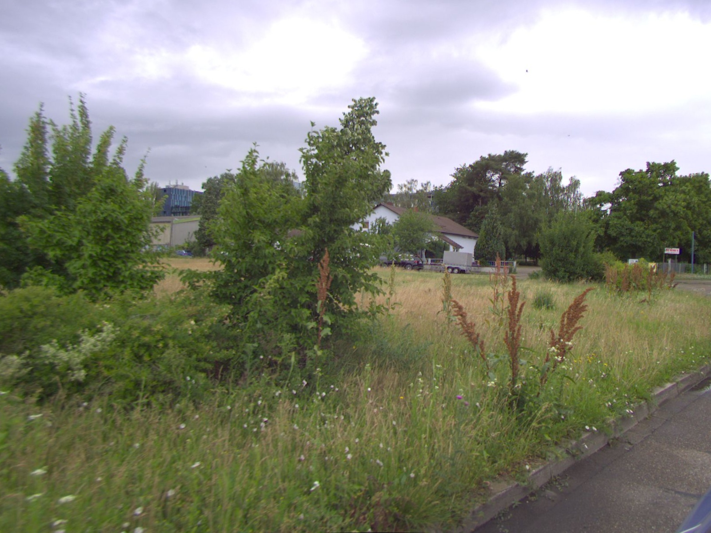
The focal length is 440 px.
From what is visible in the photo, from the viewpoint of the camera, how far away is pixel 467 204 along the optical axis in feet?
257

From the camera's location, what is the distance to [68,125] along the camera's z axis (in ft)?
18.9

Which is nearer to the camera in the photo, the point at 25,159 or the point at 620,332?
the point at 25,159

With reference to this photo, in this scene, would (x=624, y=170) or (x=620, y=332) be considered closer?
(x=620, y=332)

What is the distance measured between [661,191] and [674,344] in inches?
1414

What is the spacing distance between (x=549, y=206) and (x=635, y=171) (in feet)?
124

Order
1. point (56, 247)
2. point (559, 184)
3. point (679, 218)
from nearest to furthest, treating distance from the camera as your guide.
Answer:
point (56, 247) < point (679, 218) < point (559, 184)

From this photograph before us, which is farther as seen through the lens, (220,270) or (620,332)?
(620,332)

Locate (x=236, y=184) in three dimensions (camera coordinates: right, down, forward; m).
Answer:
(-1.17, -0.78, 4.38)

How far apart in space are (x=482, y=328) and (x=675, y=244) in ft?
132

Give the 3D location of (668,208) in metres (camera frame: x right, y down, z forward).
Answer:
(25.15, -4.42, 34.16)

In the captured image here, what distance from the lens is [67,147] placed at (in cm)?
562

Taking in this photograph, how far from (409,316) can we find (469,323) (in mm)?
994

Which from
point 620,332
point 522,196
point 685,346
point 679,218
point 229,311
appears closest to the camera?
point 229,311

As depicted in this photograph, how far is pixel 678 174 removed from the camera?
4402cm

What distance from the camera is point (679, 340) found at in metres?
6.74

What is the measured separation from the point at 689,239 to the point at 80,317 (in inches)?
1931

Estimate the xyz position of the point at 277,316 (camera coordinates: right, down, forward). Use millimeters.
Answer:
(-781, 487, 4517)

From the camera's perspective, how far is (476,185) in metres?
77.3

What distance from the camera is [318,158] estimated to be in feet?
14.6

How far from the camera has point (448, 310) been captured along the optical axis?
7.60 m

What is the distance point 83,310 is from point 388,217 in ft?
170

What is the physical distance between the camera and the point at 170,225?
6.92 meters
